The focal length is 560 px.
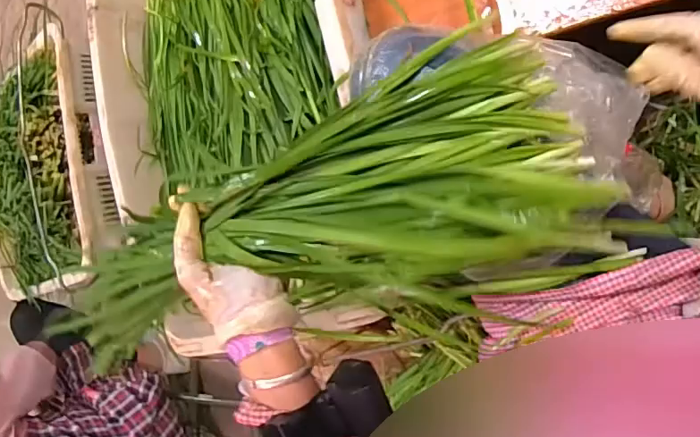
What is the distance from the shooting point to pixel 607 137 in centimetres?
43.0

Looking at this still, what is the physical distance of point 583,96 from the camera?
1.486ft

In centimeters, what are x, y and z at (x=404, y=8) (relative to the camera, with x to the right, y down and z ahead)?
(5.3, -22.7, 57.1)

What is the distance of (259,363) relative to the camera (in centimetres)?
38.3

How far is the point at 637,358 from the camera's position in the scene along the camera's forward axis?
307mm

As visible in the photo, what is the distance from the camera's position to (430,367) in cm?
75.5

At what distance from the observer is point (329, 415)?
0.381m

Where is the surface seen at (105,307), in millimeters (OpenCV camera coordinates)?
(-213, 77, 437)

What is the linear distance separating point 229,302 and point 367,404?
119mm

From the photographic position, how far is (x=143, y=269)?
17.05 inches

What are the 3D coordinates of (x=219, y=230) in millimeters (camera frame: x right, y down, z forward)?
(-99, 10, 411)

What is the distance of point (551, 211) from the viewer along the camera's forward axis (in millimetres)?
373

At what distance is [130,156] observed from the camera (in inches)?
32.35
